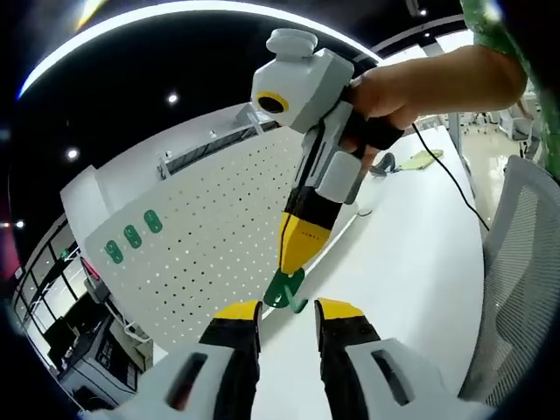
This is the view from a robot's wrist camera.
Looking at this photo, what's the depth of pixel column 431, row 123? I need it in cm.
Depth: 231.5 cm.
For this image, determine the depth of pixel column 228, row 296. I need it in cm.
I'd estimate 34.9 cm.
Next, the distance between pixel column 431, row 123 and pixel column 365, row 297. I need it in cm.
approx 376.1 cm
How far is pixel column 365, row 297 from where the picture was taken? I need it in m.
Maybe 0.300 m.
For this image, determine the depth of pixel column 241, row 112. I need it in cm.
Approximately 269.8 cm.
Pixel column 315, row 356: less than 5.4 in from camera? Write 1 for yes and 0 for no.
0
